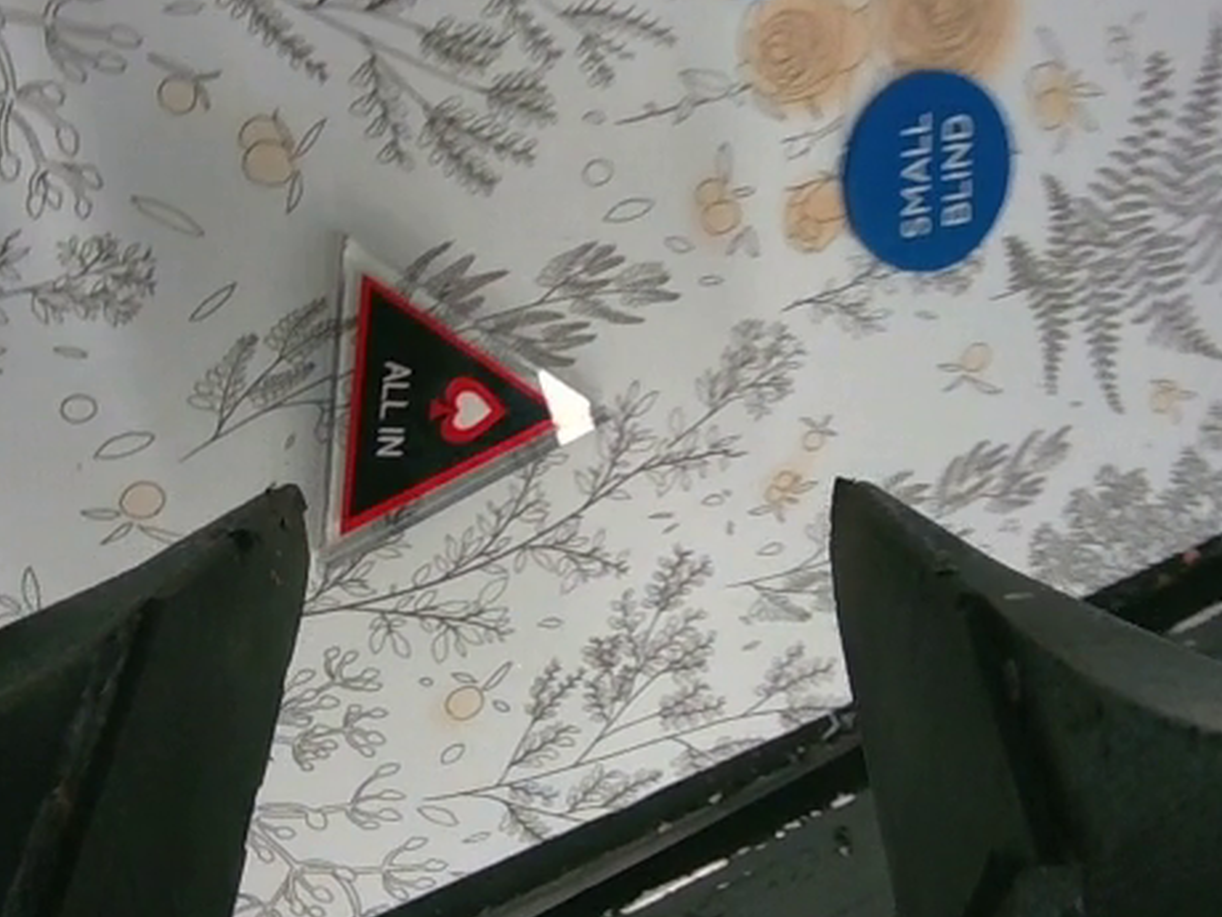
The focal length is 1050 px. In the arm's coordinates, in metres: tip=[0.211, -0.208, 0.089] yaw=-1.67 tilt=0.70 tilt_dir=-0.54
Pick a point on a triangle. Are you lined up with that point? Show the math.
Triangle: pixel (426, 397)
Where the gripper would land, going straight down: (444, 389)
Offset right in the picture ~ -0.004 m
Offset up in the picture ~ -0.001 m
Picture right, in the arm's axes = (cos(yaw), sin(yaw)) = (cos(-1.67), sin(-1.67)) = (-0.099, -0.995)
Picture up, in the arm's axes = (-sin(yaw), cos(yaw)) = (0.995, -0.099)
Move = offset right * picture right + offset up * picture up = -0.004 * (-0.099, -0.995) + (-0.001) * (0.995, -0.099) = (-0.001, 0.004) m
New position = tip + move = (0.211, -0.208) + (-0.001, 0.004) = (0.210, -0.204) m
Length of the move = sqrt((-0.001)**2 + 0.004**2) = 0.004 m
Lined up (within 0.02 m)? 0.004 < 0.02, so yes
